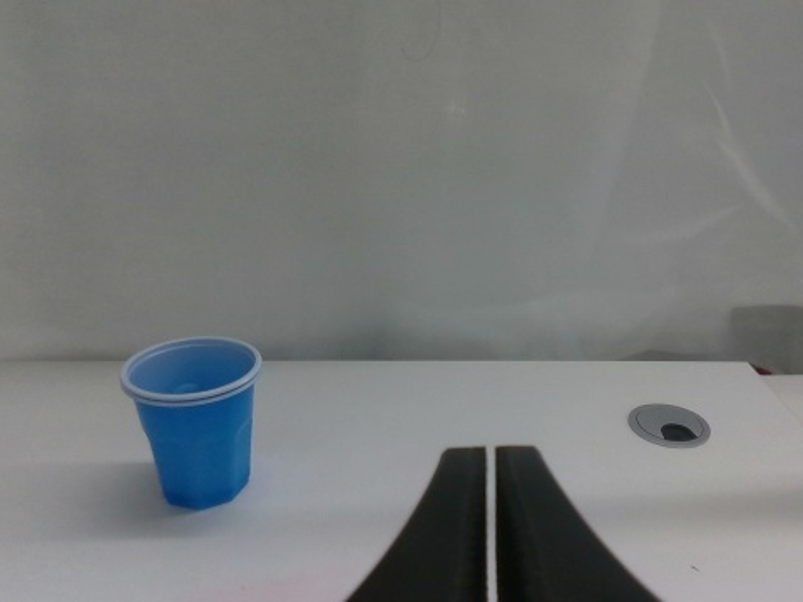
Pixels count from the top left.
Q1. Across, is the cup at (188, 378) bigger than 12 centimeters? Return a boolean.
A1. False

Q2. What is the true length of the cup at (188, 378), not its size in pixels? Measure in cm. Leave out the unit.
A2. 9.3

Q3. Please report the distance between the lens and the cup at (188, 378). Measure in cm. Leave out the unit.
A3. 44.5

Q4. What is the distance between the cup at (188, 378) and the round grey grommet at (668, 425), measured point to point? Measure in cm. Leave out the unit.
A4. 32.5

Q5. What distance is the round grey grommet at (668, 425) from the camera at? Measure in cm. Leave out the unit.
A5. 53.7

